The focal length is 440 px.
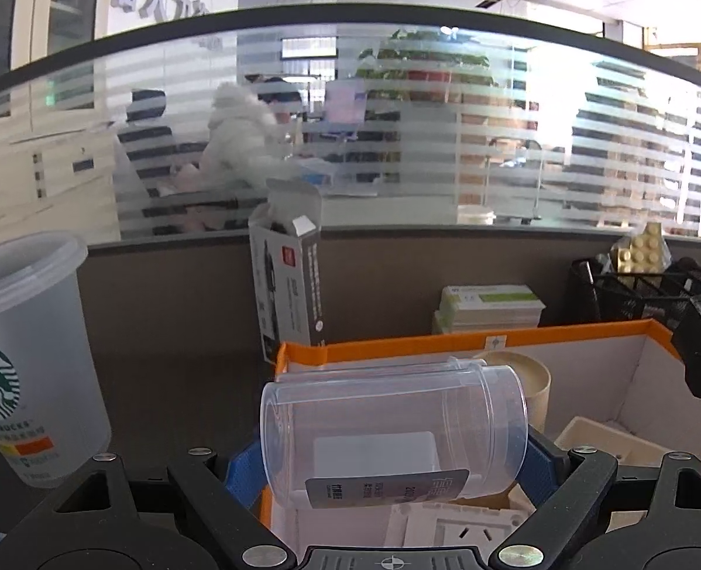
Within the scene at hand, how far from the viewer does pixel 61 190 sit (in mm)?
391

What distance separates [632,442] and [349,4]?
420mm

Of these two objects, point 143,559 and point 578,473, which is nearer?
point 143,559

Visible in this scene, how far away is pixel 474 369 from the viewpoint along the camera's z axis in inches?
4.66

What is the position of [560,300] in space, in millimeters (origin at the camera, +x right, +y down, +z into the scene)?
(230, 14, 441)

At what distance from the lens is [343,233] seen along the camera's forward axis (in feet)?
1.370

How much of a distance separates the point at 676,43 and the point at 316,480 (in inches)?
223.30

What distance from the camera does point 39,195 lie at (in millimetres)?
390

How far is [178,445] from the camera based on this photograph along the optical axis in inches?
12.91

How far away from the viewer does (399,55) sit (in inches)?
14.21

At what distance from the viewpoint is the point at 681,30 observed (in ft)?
10.620

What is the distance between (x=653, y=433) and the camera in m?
0.273

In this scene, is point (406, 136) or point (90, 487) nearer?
point (90, 487)

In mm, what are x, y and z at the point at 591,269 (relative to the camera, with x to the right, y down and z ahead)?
(247, -20, 403)

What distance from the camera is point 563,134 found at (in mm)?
388

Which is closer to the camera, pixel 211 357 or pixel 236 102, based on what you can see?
pixel 236 102

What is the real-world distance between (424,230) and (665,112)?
319 millimetres

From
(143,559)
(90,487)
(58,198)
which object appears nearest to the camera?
(143,559)

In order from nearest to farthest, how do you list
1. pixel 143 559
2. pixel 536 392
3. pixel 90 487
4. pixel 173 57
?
pixel 143 559 < pixel 90 487 < pixel 536 392 < pixel 173 57

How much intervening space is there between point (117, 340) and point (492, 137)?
0.453m

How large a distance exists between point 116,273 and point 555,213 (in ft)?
1.533

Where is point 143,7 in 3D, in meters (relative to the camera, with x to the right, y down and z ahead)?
(-1.228, -1.613, 1.946)

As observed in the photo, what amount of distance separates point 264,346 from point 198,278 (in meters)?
0.097
